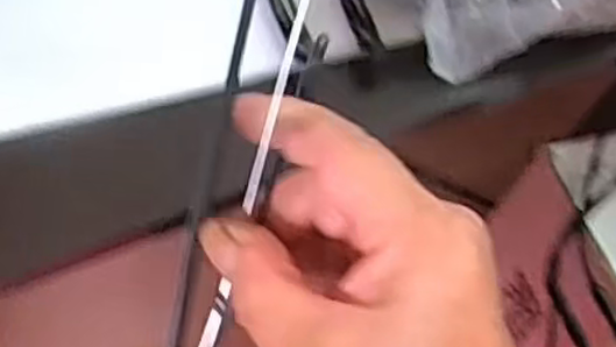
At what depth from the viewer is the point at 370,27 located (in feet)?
1.207

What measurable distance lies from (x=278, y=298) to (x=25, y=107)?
159 mm

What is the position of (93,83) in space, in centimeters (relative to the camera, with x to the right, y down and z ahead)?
(-9.4, -4.0, 35.4)

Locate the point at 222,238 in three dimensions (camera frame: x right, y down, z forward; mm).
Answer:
(-26, 20, 254)

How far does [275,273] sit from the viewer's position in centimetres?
24.2

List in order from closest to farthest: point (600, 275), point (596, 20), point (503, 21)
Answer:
point (503, 21) → point (596, 20) → point (600, 275)

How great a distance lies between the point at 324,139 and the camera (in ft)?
0.781

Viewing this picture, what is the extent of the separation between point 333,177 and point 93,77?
16.4 centimetres

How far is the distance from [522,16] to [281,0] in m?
0.103

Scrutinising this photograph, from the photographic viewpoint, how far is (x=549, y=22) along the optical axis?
1.092ft

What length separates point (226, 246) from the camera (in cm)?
25.2

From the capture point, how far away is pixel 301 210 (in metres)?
0.265

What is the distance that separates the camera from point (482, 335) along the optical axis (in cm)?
22.8

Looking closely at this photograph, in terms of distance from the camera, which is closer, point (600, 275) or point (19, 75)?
point (19, 75)

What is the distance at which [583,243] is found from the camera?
2.298 ft

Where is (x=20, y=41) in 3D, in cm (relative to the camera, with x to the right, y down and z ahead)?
(-12.8, -5.9, 35.3)

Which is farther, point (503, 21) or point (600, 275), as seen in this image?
point (600, 275)

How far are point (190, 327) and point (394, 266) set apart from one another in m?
0.078

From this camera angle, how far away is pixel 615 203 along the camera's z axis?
29.49 inches

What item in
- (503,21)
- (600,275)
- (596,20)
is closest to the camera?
(503,21)

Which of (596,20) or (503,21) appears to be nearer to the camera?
(503,21)

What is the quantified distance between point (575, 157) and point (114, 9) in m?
0.477

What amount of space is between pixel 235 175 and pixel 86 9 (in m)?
0.162
